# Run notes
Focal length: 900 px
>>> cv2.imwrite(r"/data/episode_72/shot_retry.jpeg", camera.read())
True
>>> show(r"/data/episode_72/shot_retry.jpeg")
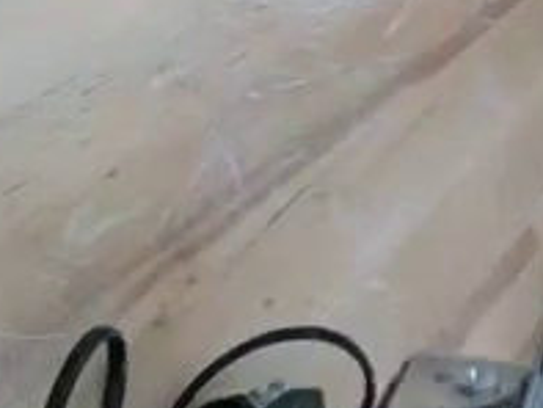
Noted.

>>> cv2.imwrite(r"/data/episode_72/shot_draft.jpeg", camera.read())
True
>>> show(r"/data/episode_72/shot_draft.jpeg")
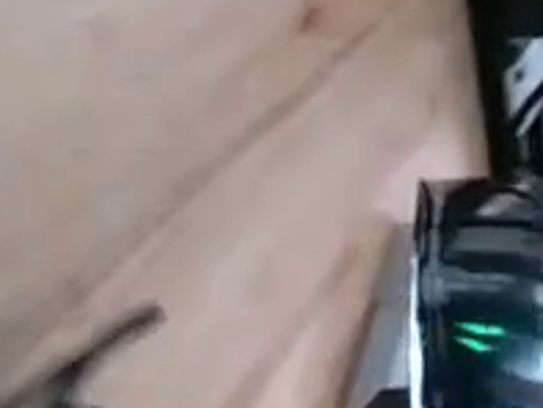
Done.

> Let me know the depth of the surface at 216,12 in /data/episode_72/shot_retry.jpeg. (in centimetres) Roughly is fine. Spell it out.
Twenty-eight centimetres
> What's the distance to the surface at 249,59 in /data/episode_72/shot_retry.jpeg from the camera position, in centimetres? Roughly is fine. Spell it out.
Twenty-eight centimetres
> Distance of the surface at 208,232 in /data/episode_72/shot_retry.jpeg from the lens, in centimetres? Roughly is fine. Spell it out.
Twenty-seven centimetres
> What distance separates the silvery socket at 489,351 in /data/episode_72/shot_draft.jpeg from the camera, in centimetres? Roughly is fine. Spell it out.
Nine centimetres
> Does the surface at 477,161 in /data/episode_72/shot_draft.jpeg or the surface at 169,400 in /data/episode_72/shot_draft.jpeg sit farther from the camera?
The surface at 477,161 in /data/episode_72/shot_draft.jpeg
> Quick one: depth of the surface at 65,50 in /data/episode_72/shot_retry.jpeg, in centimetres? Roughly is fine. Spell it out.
Twenty-four centimetres
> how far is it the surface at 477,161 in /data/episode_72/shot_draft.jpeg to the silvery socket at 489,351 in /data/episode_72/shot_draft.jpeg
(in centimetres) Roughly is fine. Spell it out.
Fifty-four centimetres
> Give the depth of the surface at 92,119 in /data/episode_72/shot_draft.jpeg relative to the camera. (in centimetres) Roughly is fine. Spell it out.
Thirty-two centimetres
